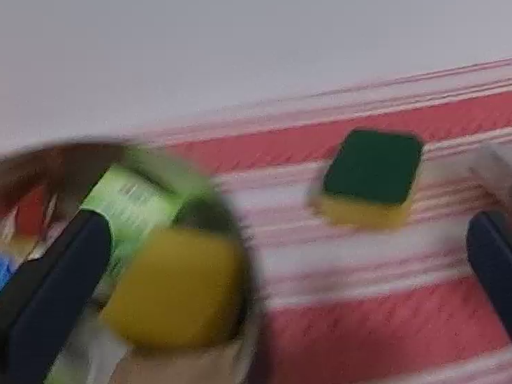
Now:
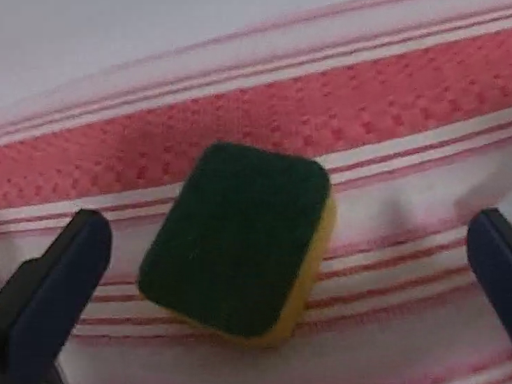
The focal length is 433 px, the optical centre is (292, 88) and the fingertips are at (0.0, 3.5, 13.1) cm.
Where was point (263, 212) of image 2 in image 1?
[387, 159]
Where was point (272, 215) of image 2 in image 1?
[391, 166]
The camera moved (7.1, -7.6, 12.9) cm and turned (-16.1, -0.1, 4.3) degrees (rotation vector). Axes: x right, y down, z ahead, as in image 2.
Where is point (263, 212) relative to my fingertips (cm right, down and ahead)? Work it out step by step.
Same point in image 1: (387, 159)
Lens distortion: small
With the camera's turn undone = (387, 159) rotated by (16.1, 0.1, -4.3) degrees = (388, 29)
Shift in y = 29 - 212 = -183 px
Pixels from centre = 29 - 88 = -59 px
Depth = (focal length * move down - pixels from centre * move ahead) / shift = (433 * (-7.6) - (-59) * 12.9) / (-183) = (-3290.8 - (-761.1)) / (-183) = -2529.7 / (-183) = 13.8 cm
Right of the camera ≈ -1.0 cm
Down from the camera ≈ 4.1 cm
From the fingertips = (right, down, depth) - fingertips = (-1.0, 4.1, 13.8) - (0.0, 3.5, 13.1) = (-1.0, 0.6, 0.7) cm
Between the fingers? maybe
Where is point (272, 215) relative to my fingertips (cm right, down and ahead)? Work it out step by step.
Same point in image 1: (391, 166)
Lens distortion: small
With the camera's turn undone = (391, 166) rotated by (16.1, 0.1, -4.3) degrees = (392, 36)
Shift in y = 36 - 215 = -179 px
Pixels from centre = 36 - 88 = -52 px
Depth = (focal length * move down - pixels from centre * move ahead) / shift = (433 * (-7.6) - (-52) * 12.9) / (-179) = (-3290.8 - (-670.8)) / (-179) = -2620 / (-179) = 14.6 cm
Right of the camera = (x - centre x) * depth / focal length = (272 - 292) * 14.6 / 433 = -0.7 cm
Down from the camera = (y - centre y) * depth / focal length = (215 - 88) * 14.6 / 433 = 4.3 cm
From the fingertips = (right, down, depth) - fingertips = (-0.7, 4.3, 14.6) - (0.0, 3.5, 13.1) = (-0.7, 0.8, 1.5) cm
Between the fingers? maybe
